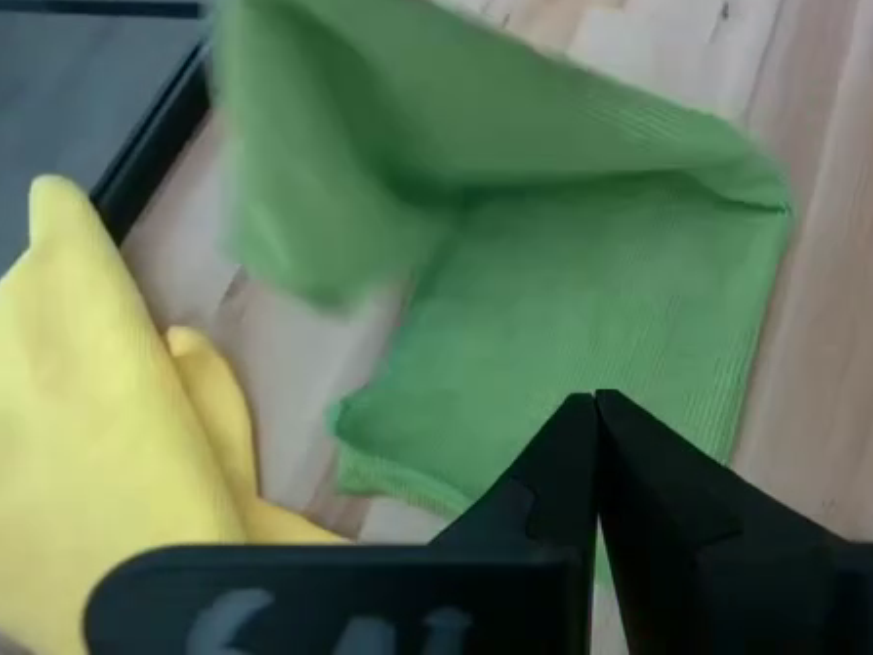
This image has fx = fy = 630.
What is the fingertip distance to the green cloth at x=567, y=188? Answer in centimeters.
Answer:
18.5 centimeters.
